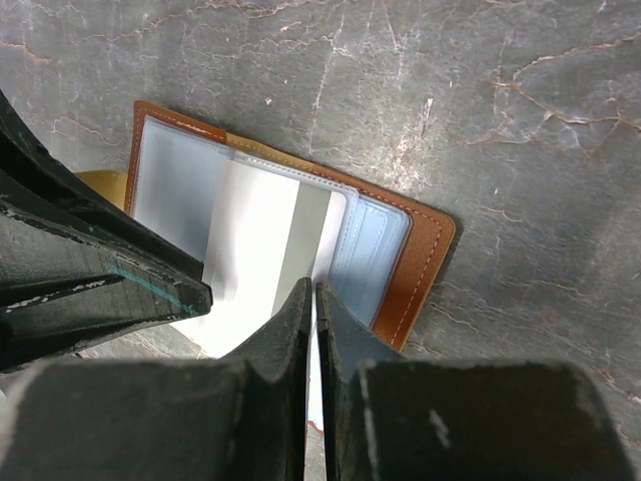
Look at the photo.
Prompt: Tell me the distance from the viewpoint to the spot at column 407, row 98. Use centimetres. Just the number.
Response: 13.1

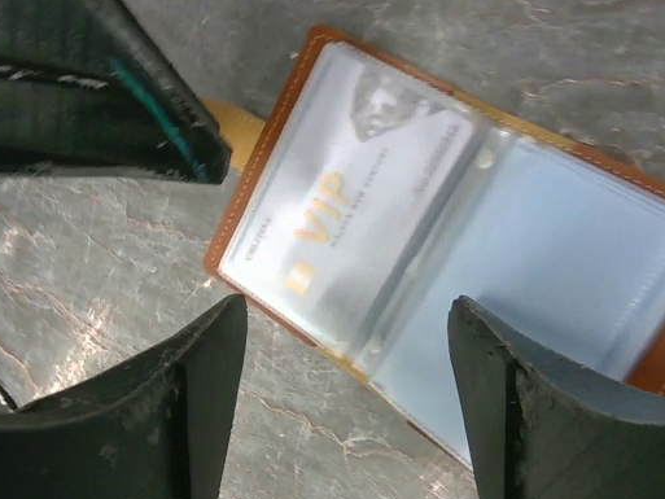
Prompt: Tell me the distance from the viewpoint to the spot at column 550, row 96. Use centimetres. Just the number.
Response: 15.7

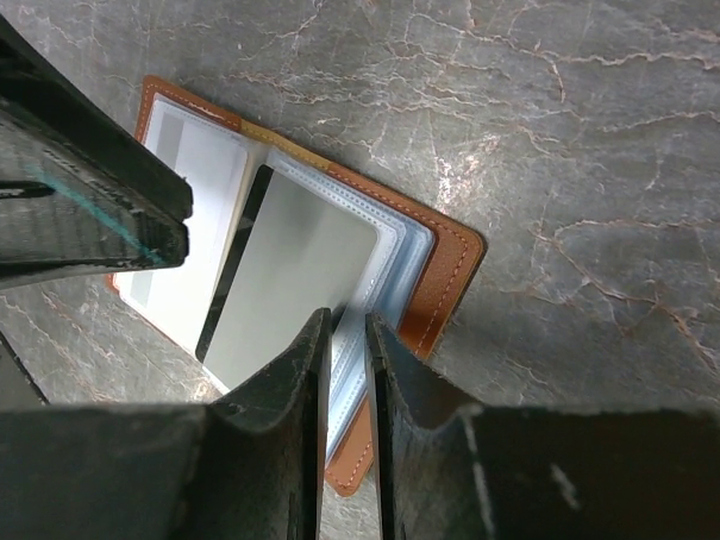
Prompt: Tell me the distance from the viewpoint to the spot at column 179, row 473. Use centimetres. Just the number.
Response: 3.1

